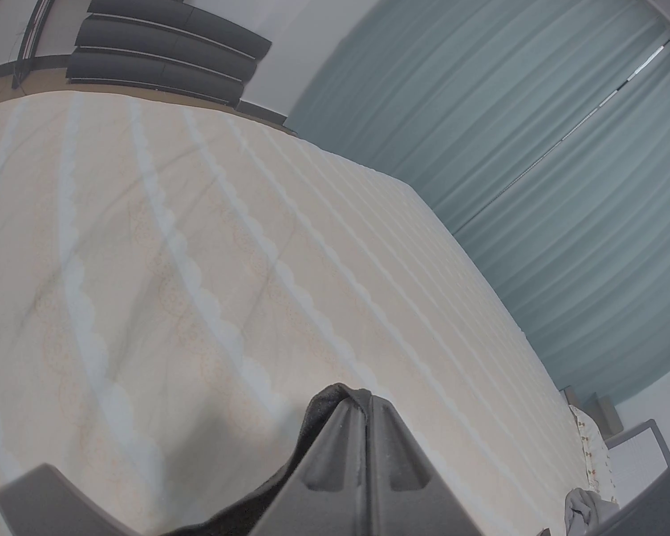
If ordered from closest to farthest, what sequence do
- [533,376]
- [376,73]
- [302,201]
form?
[302,201] < [533,376] < [376,73]

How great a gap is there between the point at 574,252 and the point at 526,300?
388 mm

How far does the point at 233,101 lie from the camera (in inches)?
56.92

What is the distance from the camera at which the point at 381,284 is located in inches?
11.57

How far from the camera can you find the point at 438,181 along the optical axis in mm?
1243

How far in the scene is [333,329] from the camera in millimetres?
197

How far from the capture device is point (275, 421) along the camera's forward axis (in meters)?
0.120

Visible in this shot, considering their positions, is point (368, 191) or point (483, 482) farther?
point (368, 191)

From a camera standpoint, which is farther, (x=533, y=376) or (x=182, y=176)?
(x=533, y=376)

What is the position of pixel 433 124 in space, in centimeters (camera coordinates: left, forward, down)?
(-56.4, 118.8, -87.6)

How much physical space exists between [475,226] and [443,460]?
50.95 inches

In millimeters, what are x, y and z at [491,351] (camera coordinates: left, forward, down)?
(-328, 398, 176)

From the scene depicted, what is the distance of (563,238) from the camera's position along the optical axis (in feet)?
2.861

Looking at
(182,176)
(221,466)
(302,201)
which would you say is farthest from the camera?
(302,201)

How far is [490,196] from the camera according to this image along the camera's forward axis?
108.2 cm

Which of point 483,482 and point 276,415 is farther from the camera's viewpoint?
point 483,482

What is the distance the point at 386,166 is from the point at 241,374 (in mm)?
1538

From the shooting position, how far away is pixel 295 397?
13.8 centimetres

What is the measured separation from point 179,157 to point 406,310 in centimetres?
32.1

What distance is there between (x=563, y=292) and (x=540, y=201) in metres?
0.531

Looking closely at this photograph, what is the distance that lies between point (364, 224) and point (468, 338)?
279 mm

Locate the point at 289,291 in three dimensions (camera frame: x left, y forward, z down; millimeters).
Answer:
(39, 195, 19)

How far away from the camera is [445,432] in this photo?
18.6 cm
